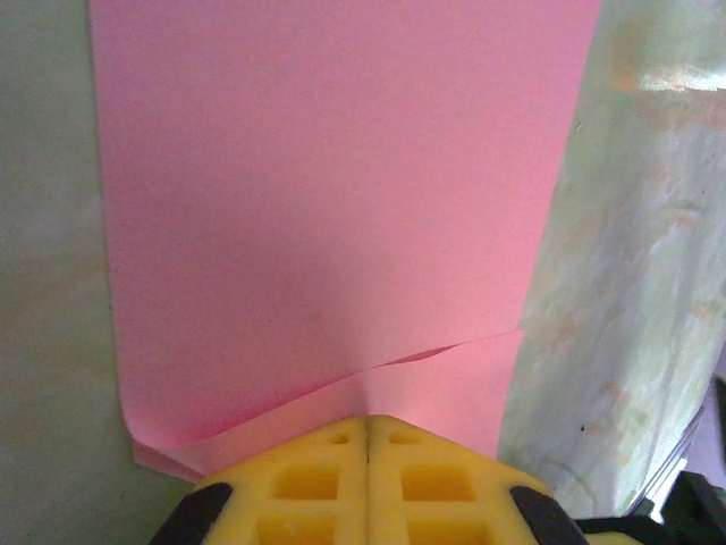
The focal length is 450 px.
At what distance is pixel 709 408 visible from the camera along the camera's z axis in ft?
1.87

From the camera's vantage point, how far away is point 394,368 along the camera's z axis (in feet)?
0.31

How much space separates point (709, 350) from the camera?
1.412ft

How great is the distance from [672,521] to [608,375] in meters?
0.06

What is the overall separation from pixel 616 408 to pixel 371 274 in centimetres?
22.4

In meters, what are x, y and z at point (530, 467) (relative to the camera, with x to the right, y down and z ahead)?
(0.066, 0.077, 0.175)

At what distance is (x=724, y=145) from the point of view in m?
0.23

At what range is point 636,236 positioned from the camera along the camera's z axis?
17.9 centimetres

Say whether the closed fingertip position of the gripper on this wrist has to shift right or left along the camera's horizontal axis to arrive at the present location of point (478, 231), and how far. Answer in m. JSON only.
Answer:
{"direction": "right", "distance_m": 0.025}

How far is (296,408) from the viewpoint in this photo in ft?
0.26

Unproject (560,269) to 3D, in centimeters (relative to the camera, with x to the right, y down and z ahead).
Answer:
(6.2, -0.1, 13.8)

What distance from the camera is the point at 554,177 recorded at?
11.8cm

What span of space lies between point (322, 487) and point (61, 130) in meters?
0.06

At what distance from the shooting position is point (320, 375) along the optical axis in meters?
0.08

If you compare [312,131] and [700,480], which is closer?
[312,131]

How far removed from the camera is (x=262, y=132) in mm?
60

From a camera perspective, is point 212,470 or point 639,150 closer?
point 212,470

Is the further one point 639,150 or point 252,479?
point 639,150

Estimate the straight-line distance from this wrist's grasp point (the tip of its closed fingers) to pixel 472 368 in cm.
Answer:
3.5

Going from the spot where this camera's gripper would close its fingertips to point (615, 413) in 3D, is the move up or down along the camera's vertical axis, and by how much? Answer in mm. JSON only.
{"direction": "down", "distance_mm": 49}

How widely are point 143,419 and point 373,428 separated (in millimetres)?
40

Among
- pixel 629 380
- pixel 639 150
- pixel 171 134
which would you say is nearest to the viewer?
pixel 171 134

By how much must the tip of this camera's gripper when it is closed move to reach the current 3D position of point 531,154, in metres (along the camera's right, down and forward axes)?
(0.040, -0.058, 0.012)

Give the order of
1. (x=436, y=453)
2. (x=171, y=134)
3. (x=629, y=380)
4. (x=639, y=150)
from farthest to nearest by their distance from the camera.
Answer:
(x=629, y=380) → (x=639, y=150) → (x=436, y=453) → (x=171, y=134)

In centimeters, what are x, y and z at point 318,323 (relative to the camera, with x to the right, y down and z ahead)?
(-0.8, 0.9, 7.7)

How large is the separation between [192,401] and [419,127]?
0.192ft

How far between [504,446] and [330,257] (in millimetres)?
111
